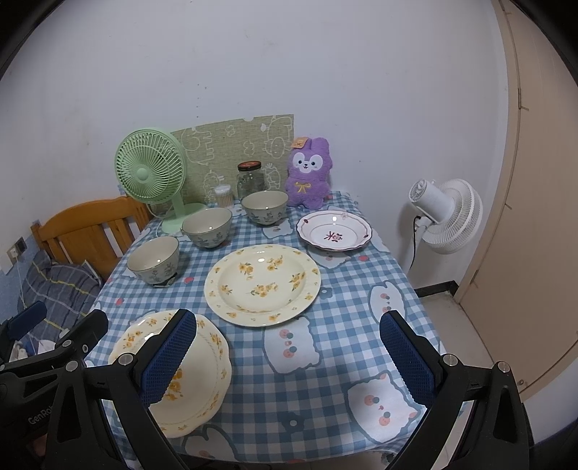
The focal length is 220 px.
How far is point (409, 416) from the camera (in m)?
0.192
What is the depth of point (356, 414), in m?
0.211
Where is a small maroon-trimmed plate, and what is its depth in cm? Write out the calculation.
Location: (334, 230)
Opposite edges: (297, 230), (372, 230)
Span in pixels = 372 - 297 = 75 px
Real span: about 17.6 cm
Distance = focal length * real span / span in pixels = 220 * 17.6 / 75 = 51.6 cm
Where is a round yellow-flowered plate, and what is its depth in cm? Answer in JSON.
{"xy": [263, 285], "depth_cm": 40.7}
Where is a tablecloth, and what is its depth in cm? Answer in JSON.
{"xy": [325, 362], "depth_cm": 28.2}
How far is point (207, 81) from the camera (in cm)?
50.7
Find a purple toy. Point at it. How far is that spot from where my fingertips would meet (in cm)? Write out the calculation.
Where the fingertips would meet: at (289, 309), depth: about 12.9 cm
Purple toy: at (308, 177), depth: about 61.6 cm
Forward = object depth - fingertip depth = 61.6 - 12.9 = 48.7 cm
Right of the fingertips: about 5.9 cm
Down from the fingertips: about -23.9 cm
Distance = sqrt(forward^2 + right^2 + down^2) = sqrt(48.7^2 + 5.9^2 + (-23.9)^2) = 54.6 cm
